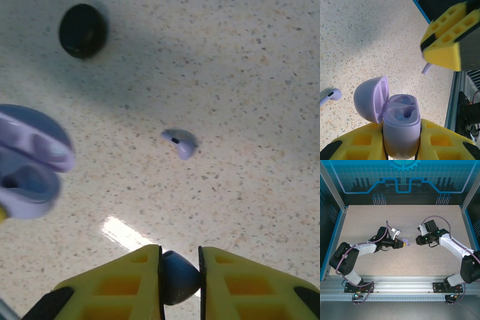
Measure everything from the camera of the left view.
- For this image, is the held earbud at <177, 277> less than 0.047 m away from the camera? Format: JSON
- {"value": false}
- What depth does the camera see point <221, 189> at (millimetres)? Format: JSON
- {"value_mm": 203}
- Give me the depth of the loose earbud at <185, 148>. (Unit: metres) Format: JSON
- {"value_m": 0.205}
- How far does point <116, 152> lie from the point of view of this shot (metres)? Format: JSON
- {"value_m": 0.246}
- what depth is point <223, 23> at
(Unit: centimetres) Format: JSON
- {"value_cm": 20.7}
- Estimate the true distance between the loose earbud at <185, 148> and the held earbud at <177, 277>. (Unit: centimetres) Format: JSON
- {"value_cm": 13.1}
